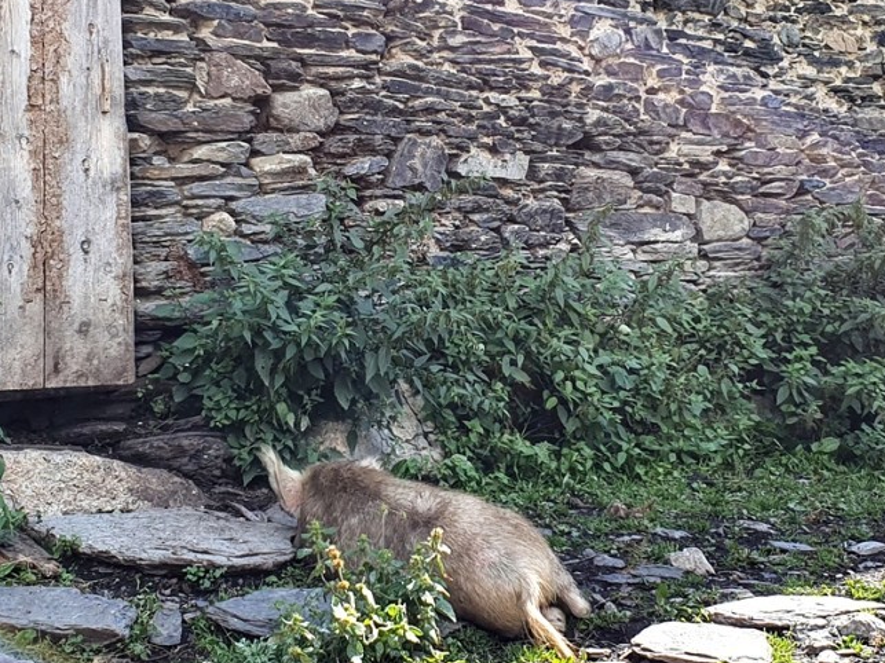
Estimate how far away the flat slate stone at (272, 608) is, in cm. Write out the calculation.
Edge pixels: (216, 623), (323, 592)
Actual span: about 31.6 cm
Span in the image = sqrt((323 - 216)^2 + (623 - 592)^2) = 111 px
Focal length: about 1220 px
Distance = focal length * actual span / span in the image = 1220 * 31.6 / 111 = 347.3 cm
